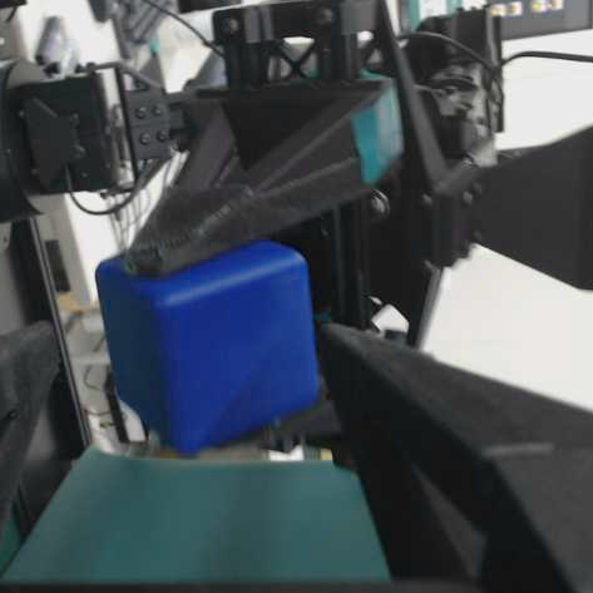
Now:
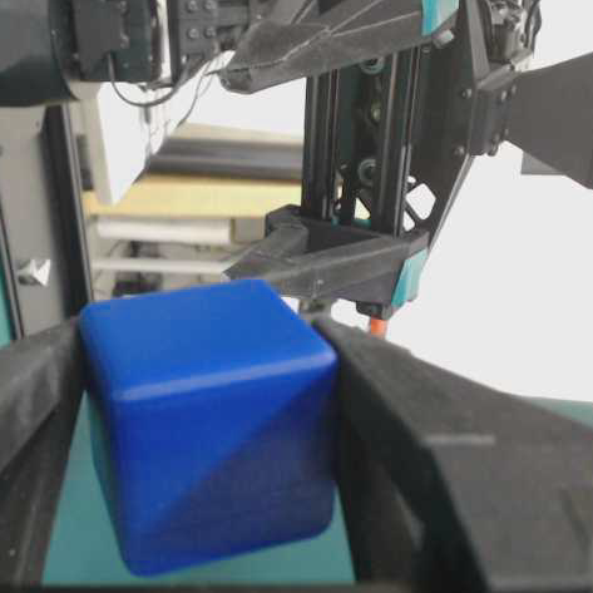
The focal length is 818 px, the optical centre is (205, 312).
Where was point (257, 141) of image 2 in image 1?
hidden
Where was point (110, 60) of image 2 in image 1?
[68, 172]
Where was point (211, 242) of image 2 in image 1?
hidden
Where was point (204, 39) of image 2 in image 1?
[158, 143]
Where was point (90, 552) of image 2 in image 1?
out of view
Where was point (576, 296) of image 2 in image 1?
[566, 338]
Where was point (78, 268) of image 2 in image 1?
[60, 376]
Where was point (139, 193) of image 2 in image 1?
hidden
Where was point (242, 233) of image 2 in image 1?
hidden
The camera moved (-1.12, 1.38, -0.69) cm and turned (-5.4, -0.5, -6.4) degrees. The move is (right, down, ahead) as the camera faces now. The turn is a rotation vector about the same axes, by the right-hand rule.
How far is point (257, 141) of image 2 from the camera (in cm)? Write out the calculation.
In image 1: hidden, so can't triangulate
Depth by eye ≈ 182.1 cm
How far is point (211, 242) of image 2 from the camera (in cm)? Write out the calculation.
In image 1: hidden, so can't triangulate
Depth by eye ≈ 192.1 cm
